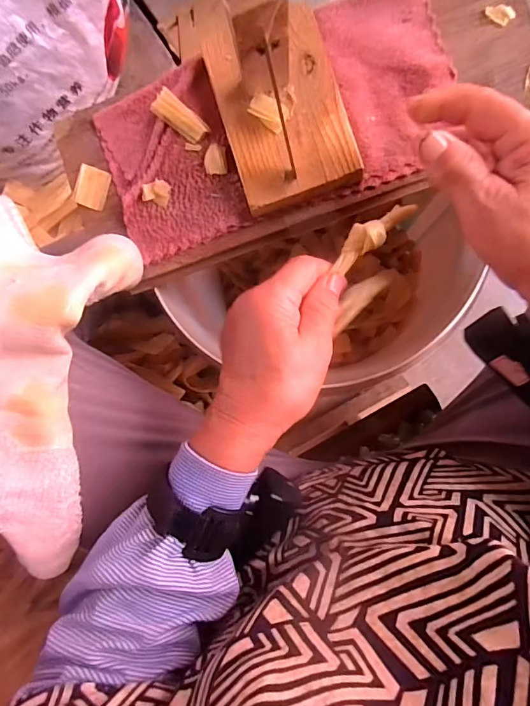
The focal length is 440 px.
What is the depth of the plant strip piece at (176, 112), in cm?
35.8
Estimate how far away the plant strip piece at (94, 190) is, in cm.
37.8
